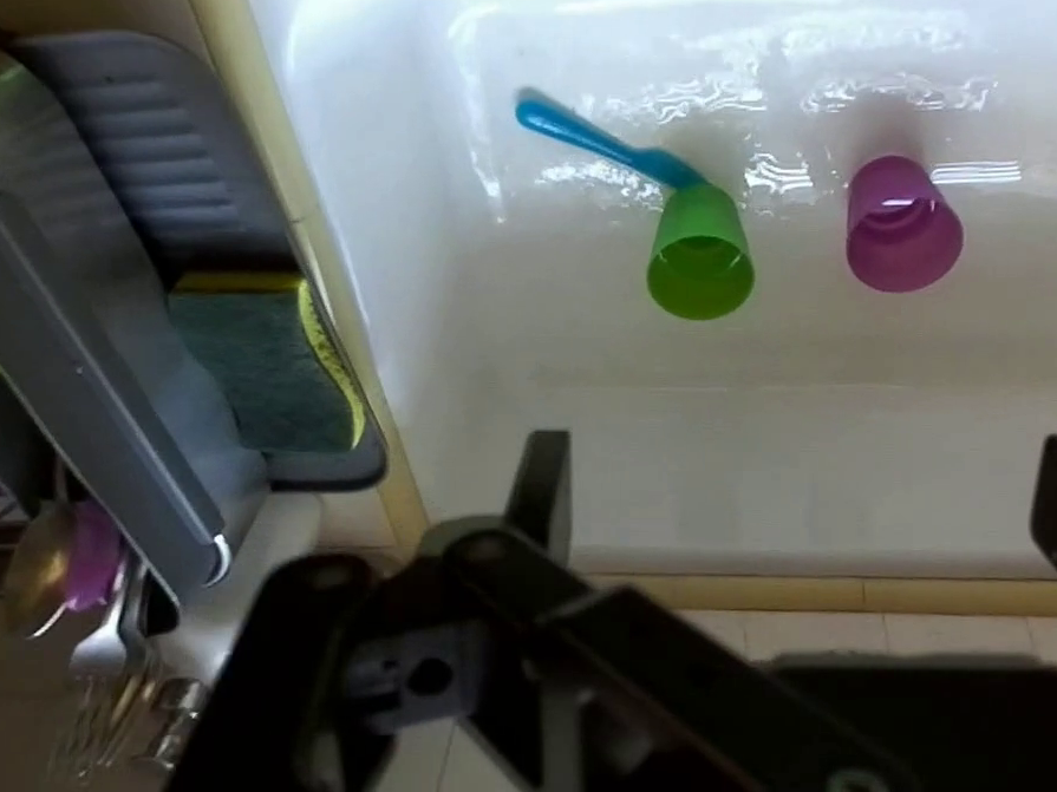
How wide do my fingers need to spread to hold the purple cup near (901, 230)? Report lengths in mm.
About 73 mm.
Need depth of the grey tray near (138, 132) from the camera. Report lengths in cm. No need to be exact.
Its depth is about 42 cm.
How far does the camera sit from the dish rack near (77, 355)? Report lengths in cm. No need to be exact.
39 cm from the camera.
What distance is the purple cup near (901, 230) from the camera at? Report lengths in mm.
It's 585 mm away.
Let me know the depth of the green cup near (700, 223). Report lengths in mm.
Close to 616 mm.
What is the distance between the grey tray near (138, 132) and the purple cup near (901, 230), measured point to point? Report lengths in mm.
My estimate is 452 mm.
